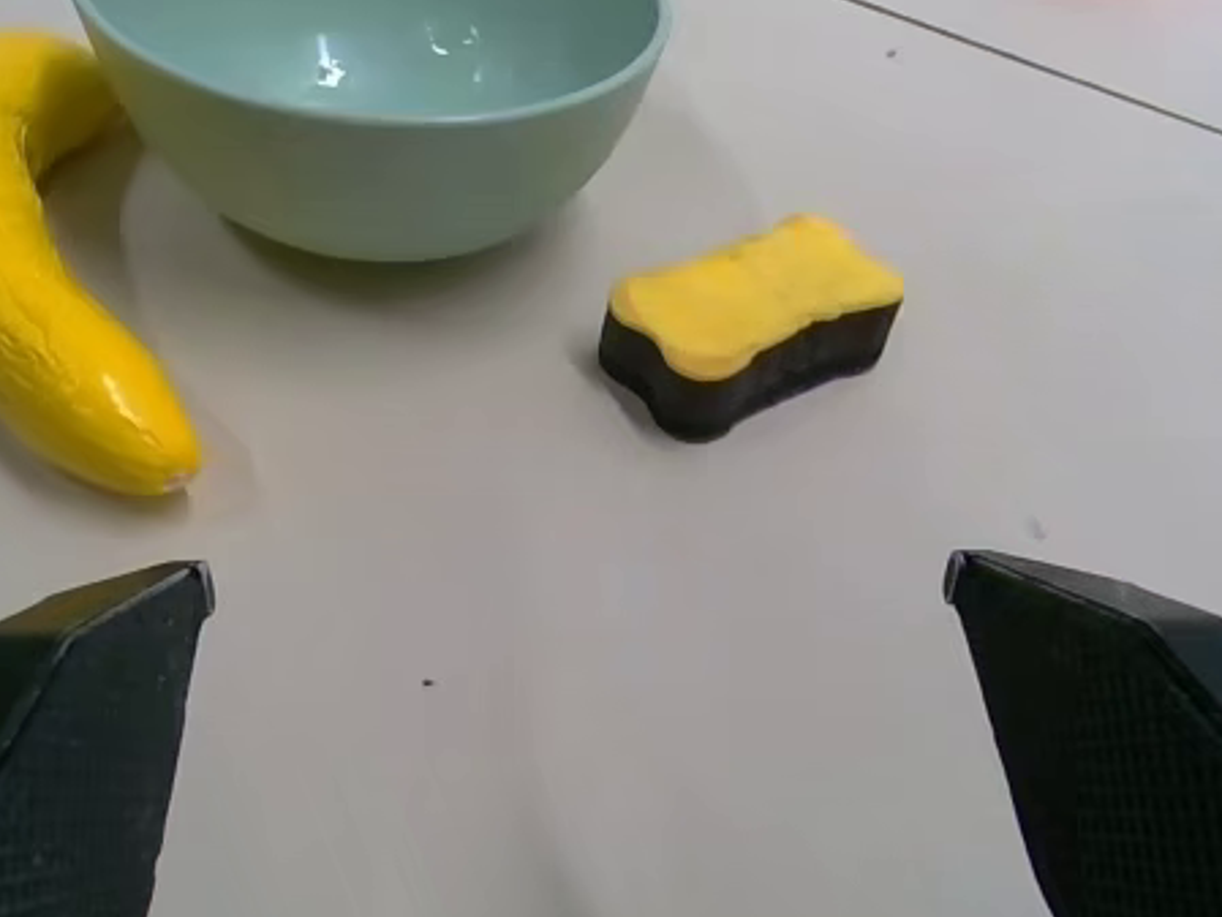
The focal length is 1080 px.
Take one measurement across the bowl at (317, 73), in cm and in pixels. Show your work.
True size ≈ 10.9 cm
Opposite edges: (107, 73), (651, 73)
Size in pixels = 651 - 107 = 544 px
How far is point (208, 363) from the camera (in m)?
0.24
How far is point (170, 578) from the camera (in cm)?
9.7
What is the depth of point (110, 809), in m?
0.08
